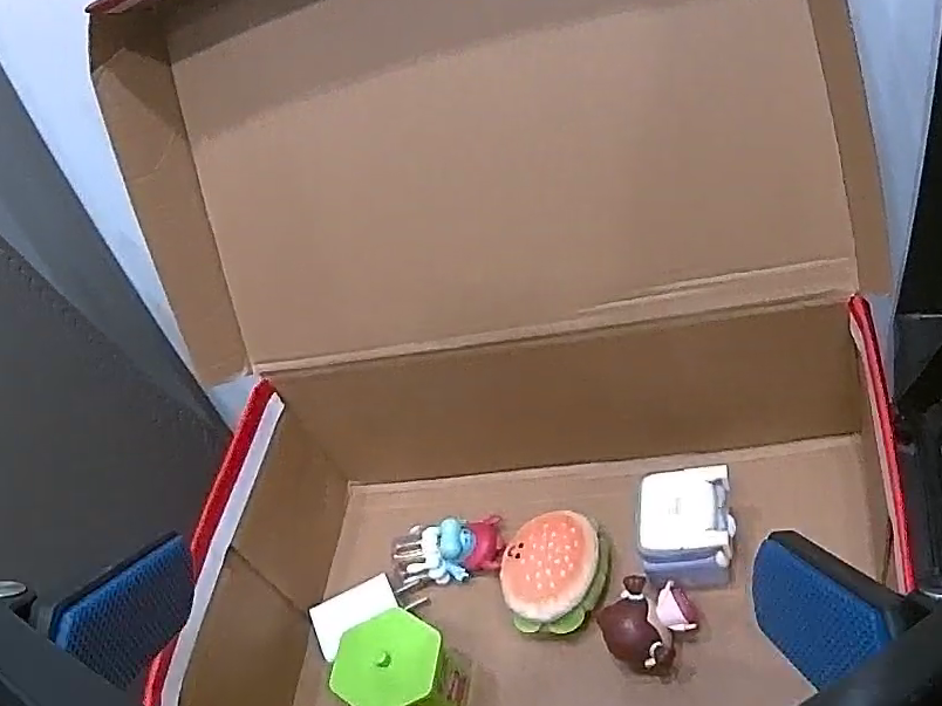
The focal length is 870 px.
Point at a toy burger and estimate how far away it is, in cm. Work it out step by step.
Position in the image: (552, 576)
Endpoints: (498, 572), (607, 572)
Size in the image = 607 - 498 = 109 px
Physical size ~ 5.1 cm
Distance from the camera = focal length * physical size / size in the image = 870 * 5.1 / 109 = 40.7 cm
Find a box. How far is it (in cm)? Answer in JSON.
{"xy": [493, 148], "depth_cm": 36.6}
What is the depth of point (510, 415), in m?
0.43
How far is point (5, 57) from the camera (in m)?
0.44
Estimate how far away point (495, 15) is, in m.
0.34
